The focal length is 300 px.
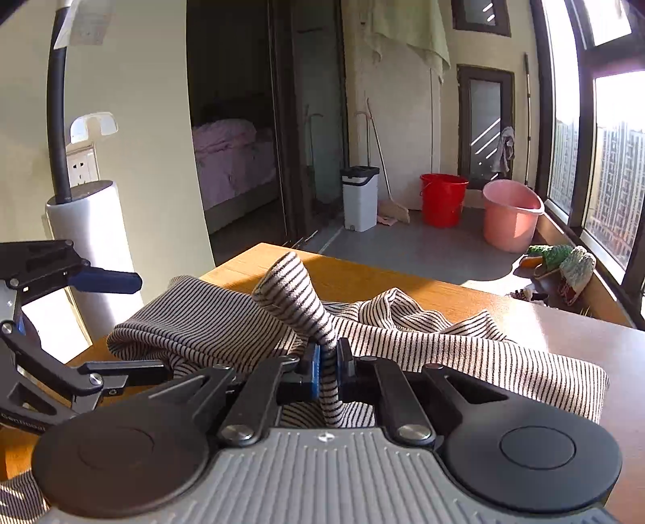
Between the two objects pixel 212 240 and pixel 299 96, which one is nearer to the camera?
pixel 299 96

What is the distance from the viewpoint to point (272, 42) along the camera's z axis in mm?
1148

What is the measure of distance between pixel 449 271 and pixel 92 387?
1513 millimetres

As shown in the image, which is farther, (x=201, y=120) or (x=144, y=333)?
(x=201, y=120)

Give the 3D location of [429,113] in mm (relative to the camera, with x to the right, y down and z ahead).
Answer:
(748, -1189, 1889)

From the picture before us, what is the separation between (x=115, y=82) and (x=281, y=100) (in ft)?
3.364

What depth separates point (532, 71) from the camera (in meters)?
1.424

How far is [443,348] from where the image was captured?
16.1 centimetres

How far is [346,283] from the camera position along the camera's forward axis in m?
0.347

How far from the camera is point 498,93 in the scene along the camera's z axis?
1654mm

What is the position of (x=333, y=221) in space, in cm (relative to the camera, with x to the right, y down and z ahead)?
(4.5, -36.8, 203.8)

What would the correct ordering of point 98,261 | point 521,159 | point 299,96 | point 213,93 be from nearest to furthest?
1. point 98,261
2. point 299,96
3. point 213,93
4. point 521,159

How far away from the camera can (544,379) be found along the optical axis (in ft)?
0.480

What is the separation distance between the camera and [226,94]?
5.247 ft

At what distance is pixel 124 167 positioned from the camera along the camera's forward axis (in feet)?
1.740

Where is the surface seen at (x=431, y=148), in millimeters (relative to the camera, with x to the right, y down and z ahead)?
(777, -943, 2016)

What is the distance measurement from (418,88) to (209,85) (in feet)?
4.709

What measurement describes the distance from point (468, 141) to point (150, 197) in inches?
84.29

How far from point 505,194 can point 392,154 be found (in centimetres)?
87.5

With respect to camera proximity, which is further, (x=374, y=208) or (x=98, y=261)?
(x=374, y=208)

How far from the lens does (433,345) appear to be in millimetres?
165

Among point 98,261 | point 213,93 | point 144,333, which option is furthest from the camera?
point 213,93

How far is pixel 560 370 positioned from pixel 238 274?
1.188ft
